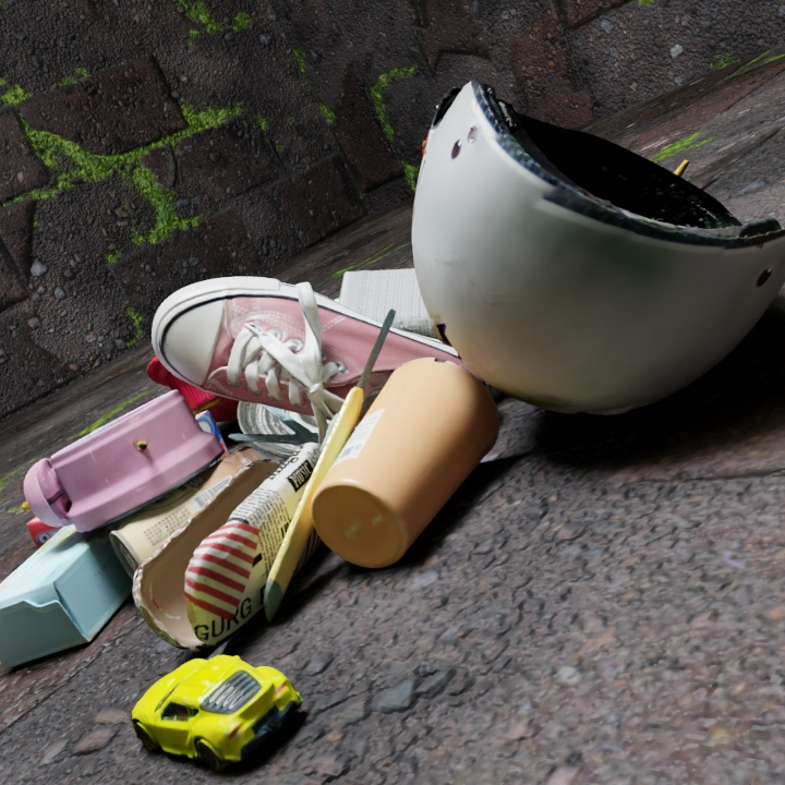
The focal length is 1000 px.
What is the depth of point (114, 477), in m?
0.88
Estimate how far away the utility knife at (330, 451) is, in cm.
59.3
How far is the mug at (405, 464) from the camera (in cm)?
58.2
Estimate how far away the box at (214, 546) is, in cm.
58.5
